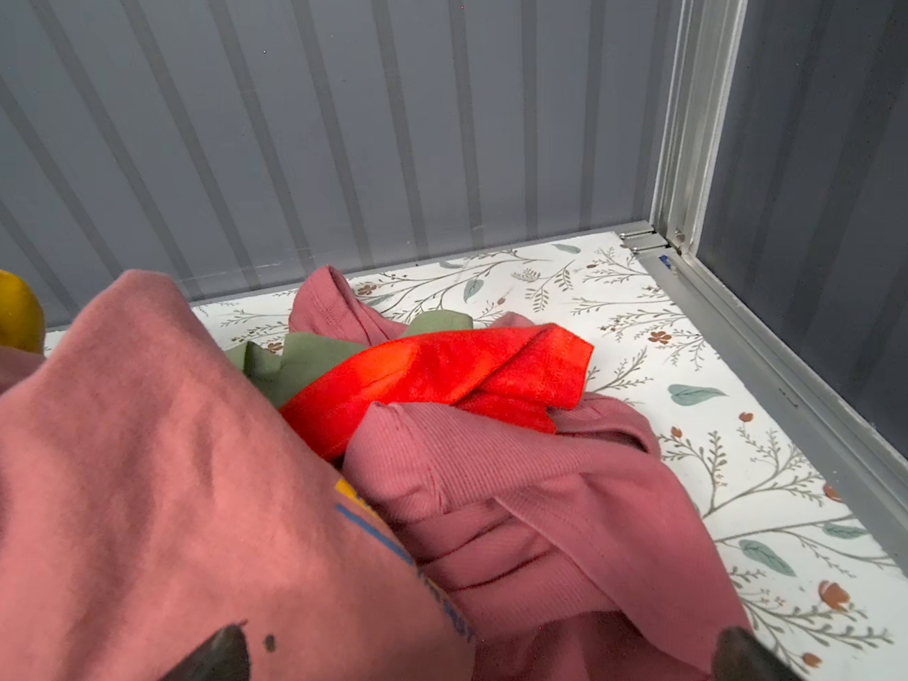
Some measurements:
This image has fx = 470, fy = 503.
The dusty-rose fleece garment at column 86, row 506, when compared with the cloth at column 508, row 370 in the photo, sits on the left.
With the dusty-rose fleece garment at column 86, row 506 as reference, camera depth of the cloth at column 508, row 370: farther.
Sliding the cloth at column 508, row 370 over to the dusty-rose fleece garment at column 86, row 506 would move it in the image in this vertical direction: down.
